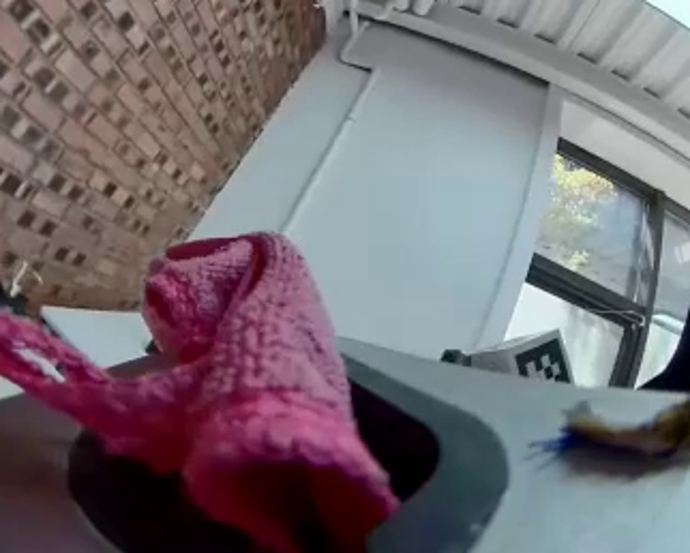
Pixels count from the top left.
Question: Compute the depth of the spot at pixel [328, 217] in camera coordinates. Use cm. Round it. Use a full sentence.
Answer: The camera sees the spot at pixel [328, 217] at a depth of 144 cm.

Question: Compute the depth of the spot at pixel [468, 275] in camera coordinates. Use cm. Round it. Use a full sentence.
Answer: The camera sees the spot at pixel [468, 275] at a depth of 141 cm.

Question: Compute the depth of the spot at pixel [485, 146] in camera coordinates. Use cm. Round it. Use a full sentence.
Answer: The camera sees the spot at pixel [485, 146] at a depth of 148 cm.

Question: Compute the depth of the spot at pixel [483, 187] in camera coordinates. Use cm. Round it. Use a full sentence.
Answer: The camera sees the spot at pixel [483, 187] at a depth of 145 cm.

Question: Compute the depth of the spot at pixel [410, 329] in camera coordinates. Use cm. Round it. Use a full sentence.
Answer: The camera sees the spot at pixel [410, 329] at a depth of 138 cm.

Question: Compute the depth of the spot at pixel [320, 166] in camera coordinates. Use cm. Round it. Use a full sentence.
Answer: The camera sees the spot at pixel [320, 166] at a depth of 145 cm.

